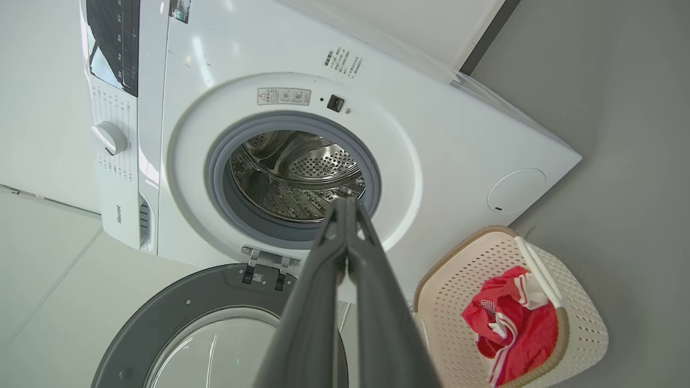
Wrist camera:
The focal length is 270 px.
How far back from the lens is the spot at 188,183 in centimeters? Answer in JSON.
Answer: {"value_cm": 51.8}
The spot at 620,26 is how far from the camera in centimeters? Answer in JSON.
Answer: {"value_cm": 50.1}
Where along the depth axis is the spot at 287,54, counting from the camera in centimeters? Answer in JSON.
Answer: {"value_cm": 36.2}
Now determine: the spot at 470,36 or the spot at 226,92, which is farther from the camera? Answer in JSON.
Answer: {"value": "spot at 470,36"}
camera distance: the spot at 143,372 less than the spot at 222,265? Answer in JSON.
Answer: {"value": true}
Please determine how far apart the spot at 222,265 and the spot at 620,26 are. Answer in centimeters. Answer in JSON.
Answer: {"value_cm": 100.3}
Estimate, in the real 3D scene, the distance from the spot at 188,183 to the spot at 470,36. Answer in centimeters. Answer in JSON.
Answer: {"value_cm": 94.2}
